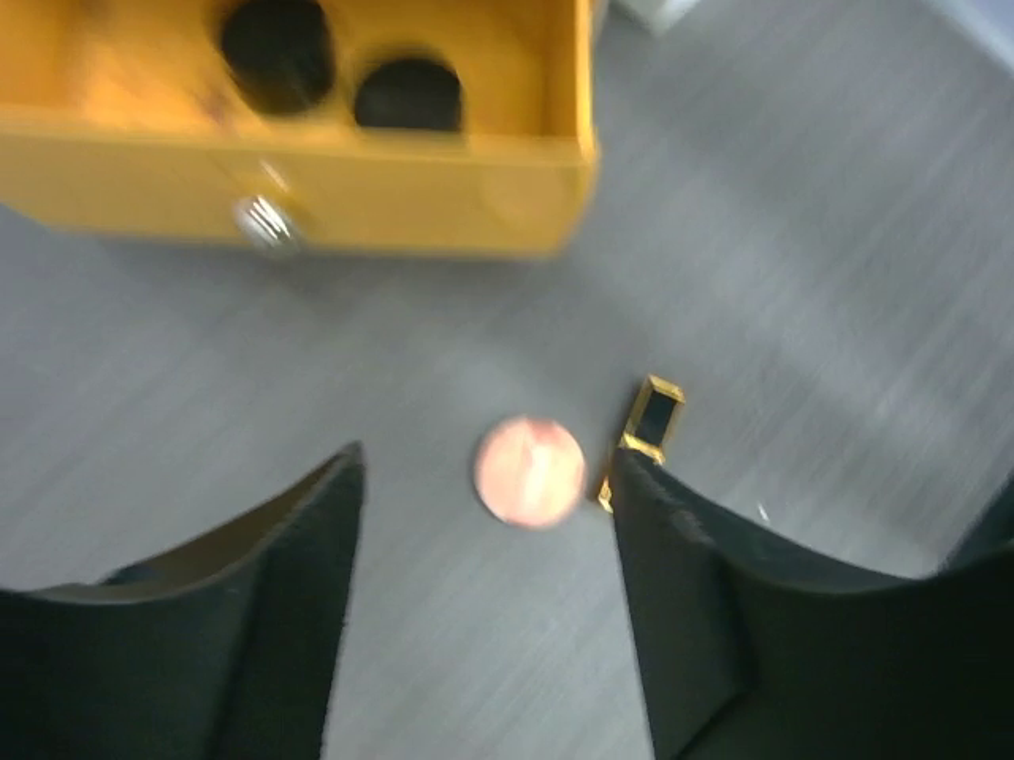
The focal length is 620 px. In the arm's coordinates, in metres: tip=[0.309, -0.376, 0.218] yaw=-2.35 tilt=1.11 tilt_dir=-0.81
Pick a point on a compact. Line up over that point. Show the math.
Compact: pixel (529, 471)
Spot straight below the gripper: (476, 501)
Offset right in the picture ~ 0.028 m
Offset up in the picture ~ 0.015 m
Picture right, in the arm's axes = (cos(yaw), sin(yaw)) = (cos(-2.35), sin(-2.35)) = (-0.703, -0.711)
Picture up, in the arm's axes = (-sin(yaw), cos(yaw)) = (0.711, -0.703)
Move = offset right * picture right + offset up * picture up = 0.028 * (-0.703, -0.711) + 0.015 * (0.711, -0.703) = (-0.009, -0.030) m
Target = tip + move = (0.309, -0.376) + (-0.009, -0.030) = (0.300, -0.406) m
Length of the move = sqrt((-0.009)**2 + (-0.030)**2) = 0.031 m
Lined up already (within 0.02 m)? 0.031 >= 0.02, so no
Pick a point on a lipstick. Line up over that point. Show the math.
Lipstick: pixel (648, 414)
Spot straight below the gripper: (476, 501)
Offset right in the picture ~ 0.091 m
Offset up in the picture ~ 0.044 m
Picture right, in the arm's axes = (cos(yaw), sin(yaw)) = (cos(-2.35), sin(-2.35)) = (-0.703, -0.711)
Picture up, in the arm's axes = (-sin(yaw), cos(yaw)) = (0.711, -0.703)
Move = offset right * picture right + offset up * picture up = 0.091 * (-0.703, -0.711) + 0.044 * (0.711, -0.703) = (-0.033, -0.096) m
Target = tip + move = (0.309, -0.376) + (-0.033, -0.096) = (0.276, -0.472) m
Length of the move = sqrt((-0.033)**2 + (-0.096)**2) = 0.102 m
Lined up already (within 0.02 m)? 0.102 >= 0.02, so no
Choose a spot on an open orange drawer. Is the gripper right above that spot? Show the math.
Open orange drawer: pixel (319, 173)
Spot straight below the gripper: (476, 501)
Offset right in the picture ~ -0.056 m
Offset up in the picture ~ 0.097 m
Picture right, in the arm's axes = (cos(yaw), sin(yaw)) = (cos(-2.35), sin(-2.35)) = (-0.703, -0.711)
Picture up, in the arm's axes = (-sin(yaw), cos(yaw)) = (0.711, -0.703)
Move = offset right * picture right + offset up * picture up = -0.056 * (-0.703, -0.711) + 0.097 * (0.711, -0.703) = (0.108, -0.028) m
Target = tip + move = (0.309, -0.376) + (0.108, -0.028) = (0.417, -0.404) m
Length of the move = sqrt(0.108**2 + (-0.028)**2) = 0.112 m
Lined up (within 0.02 m)? 0.112 >= 0.02, so no
